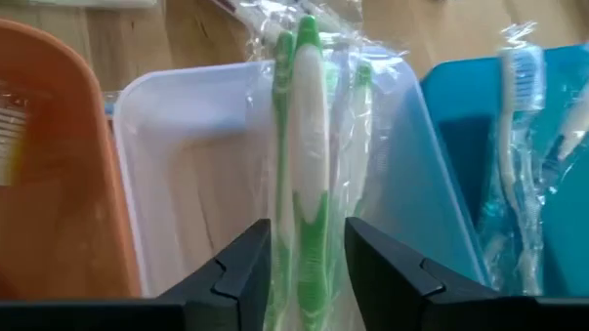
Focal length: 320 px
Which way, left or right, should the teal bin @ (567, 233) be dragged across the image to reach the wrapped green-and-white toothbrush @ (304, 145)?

left

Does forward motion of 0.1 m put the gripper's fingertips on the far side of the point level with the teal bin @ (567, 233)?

yes

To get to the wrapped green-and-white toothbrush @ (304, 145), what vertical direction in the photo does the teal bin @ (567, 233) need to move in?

up

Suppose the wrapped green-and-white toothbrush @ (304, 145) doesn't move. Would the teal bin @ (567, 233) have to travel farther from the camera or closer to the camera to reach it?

closer

